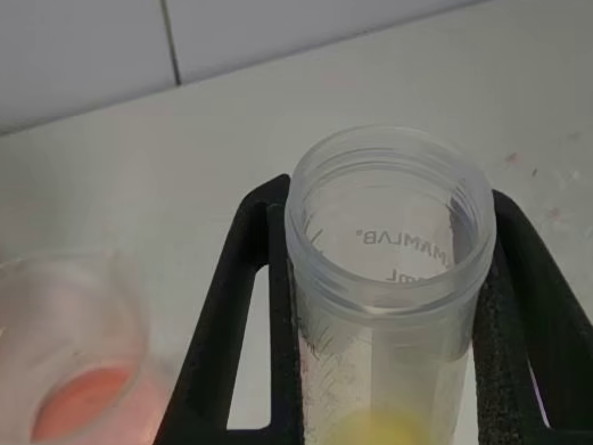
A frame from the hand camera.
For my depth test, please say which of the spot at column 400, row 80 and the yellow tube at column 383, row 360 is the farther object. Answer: the spot at column 400, row 80
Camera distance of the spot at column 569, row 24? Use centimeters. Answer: 52.2 cm
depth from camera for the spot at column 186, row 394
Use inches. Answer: 3.3 in
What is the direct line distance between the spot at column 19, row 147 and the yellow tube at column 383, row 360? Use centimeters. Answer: 40.6 cm
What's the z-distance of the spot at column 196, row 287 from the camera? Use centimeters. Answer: 41.0 cm
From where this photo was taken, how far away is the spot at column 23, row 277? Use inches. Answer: 11.9 in
